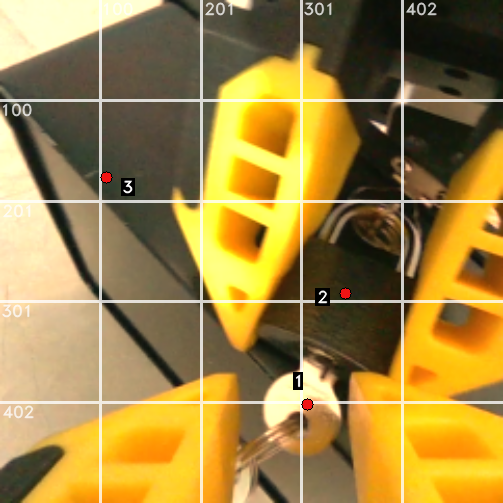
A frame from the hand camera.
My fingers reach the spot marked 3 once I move 5.2 cm left, 2.8 cm up and 5.2 cm forward.
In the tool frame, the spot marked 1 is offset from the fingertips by 0.3 cm right, 0.3 cm down and 0.1 cm forward.
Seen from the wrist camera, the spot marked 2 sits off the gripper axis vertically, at 1.7 cm up.
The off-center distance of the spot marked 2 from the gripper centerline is 1.1 cm right.
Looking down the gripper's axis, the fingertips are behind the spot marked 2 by 1.2 cm.
